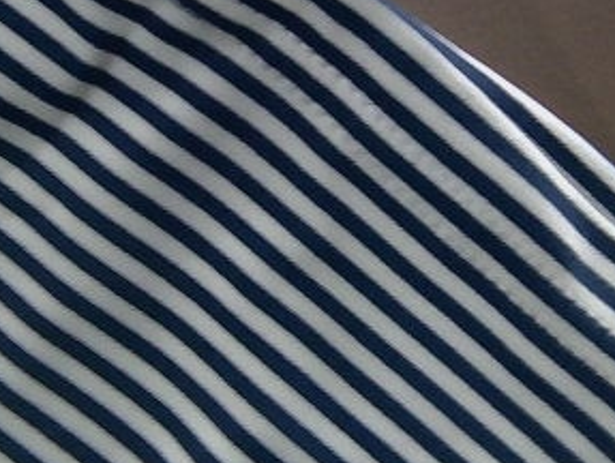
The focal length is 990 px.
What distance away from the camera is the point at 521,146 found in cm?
16.3

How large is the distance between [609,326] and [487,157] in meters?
0.033

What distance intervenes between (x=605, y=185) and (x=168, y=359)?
0.076 m

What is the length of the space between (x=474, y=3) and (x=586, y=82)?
2.3cm

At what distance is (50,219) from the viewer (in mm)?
158

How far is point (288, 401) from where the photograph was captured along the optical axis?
0.537 feet

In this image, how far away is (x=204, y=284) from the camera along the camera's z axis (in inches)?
6.41

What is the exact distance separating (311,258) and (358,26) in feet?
0.126

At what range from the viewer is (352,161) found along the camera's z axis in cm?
16.4

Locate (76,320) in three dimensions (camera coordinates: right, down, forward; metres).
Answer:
(-0.037, 0.015, 0.160)

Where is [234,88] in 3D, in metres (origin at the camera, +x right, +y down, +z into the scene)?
(-0.012, -0.023, 0.161)

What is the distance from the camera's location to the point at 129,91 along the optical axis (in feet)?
0.519

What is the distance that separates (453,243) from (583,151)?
26mm

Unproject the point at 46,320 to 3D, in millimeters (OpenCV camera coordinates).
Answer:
(-42, 14, 159)

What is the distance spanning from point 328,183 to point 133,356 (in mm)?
43

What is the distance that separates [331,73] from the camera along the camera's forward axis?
16.2cm

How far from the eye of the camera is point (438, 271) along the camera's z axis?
16.6 centimetres

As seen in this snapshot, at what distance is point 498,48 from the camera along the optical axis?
0.169 meters
